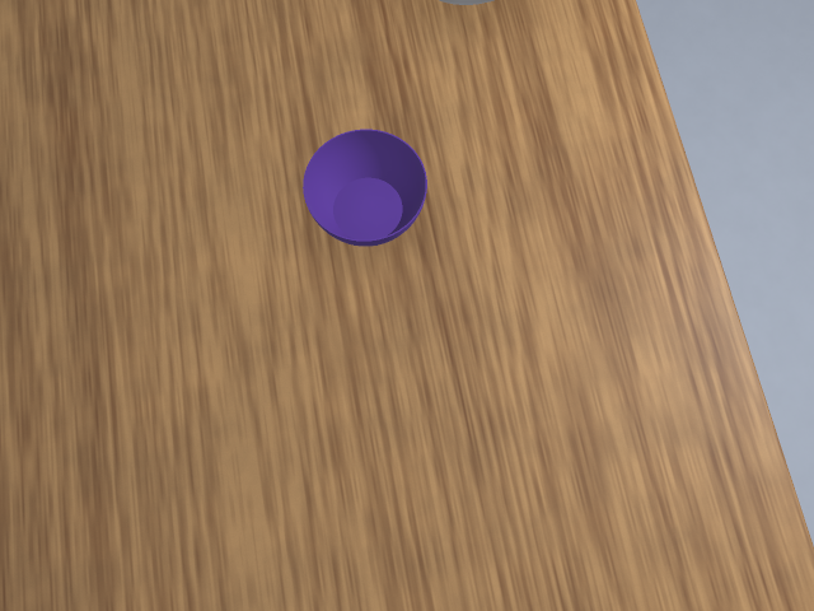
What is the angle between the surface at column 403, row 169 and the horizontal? ~65 degrees.
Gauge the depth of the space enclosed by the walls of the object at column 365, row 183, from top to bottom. ~4.8 cm.
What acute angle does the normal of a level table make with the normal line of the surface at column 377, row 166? ~59 degrees.
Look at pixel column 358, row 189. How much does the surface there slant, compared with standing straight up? ~90 degrees.
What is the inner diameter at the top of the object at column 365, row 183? ~10.0 cm.
